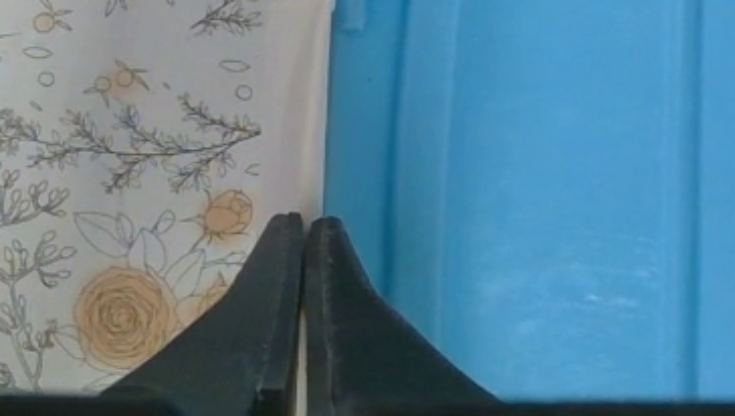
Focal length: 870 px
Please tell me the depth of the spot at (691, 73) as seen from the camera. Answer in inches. 6.0 in
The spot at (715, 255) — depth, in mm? 152 mm
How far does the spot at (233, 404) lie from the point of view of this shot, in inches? 2.9 in
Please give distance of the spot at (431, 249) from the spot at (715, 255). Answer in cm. 4.9 cm
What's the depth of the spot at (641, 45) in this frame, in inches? 6.0 in
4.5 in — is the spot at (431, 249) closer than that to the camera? no
